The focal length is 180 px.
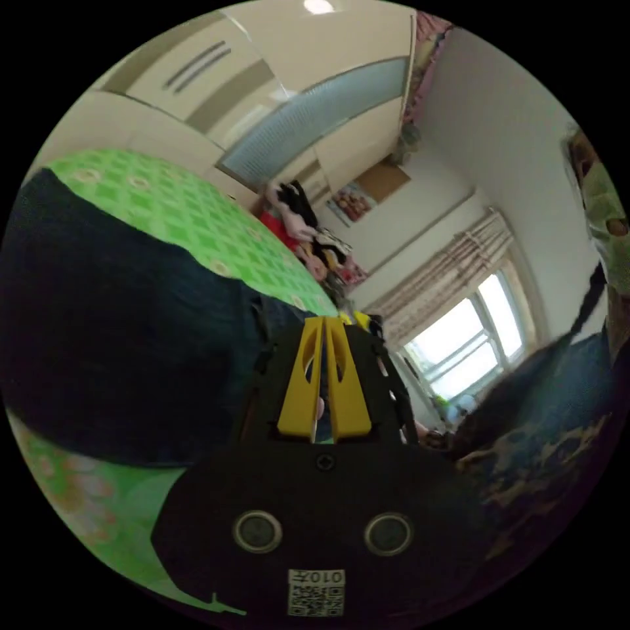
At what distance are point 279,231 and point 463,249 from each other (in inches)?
76.83

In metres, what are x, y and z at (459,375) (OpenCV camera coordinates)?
(2.185, 0.816, 2.264)

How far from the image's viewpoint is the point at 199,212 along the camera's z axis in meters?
0.371

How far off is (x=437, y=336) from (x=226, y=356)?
109.80 inches

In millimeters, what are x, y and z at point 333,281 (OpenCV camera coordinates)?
(186, -435, 1956)

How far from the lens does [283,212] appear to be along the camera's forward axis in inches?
42.29

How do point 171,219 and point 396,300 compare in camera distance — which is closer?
point 171,219

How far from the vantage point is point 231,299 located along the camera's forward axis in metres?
0.278

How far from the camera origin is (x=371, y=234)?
2001mm

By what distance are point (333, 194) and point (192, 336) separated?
2156 mm

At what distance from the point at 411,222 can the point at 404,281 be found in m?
0.749

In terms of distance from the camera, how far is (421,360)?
2.418 meters

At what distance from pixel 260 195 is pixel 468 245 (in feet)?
7.099

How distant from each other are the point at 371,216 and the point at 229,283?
2.196 metres

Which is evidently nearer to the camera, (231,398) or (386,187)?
(231,398)

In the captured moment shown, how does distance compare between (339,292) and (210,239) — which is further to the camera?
(339,292)

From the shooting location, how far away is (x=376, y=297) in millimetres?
2064

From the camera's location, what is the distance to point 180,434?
0.394 ft

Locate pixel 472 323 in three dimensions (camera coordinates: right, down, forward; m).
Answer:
(2.294, 0.022, 2.147)

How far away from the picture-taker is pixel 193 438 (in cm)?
12.6

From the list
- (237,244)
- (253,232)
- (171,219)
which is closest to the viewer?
(171,219)

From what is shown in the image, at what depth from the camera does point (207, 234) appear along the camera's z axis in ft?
1.160

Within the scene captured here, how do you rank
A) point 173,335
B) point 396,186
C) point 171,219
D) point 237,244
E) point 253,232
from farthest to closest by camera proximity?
point 396,186 > point 253,232 > point 237,244 > point 171,219 > point 173,335
